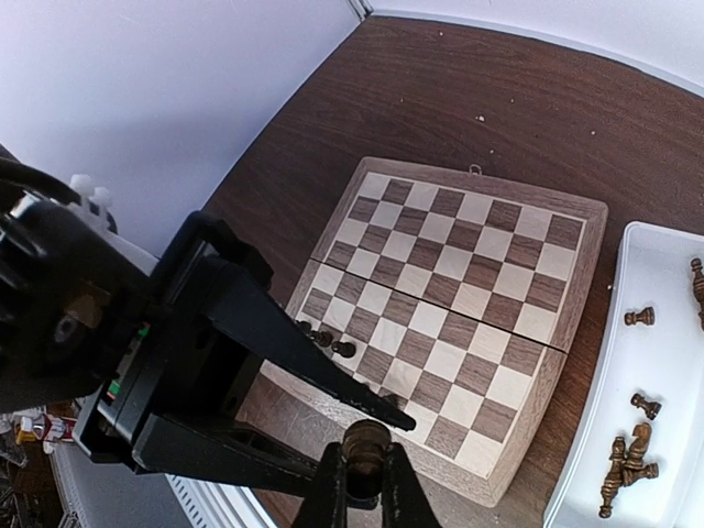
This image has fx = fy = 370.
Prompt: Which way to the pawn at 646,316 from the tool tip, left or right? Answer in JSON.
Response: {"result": "right"}

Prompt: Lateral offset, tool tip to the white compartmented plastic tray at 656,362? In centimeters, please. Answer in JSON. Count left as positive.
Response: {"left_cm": -25.3}

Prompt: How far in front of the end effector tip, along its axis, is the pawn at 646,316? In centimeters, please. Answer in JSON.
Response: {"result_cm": 14.8}

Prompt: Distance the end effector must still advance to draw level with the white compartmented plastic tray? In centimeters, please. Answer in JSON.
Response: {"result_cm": 12.3}

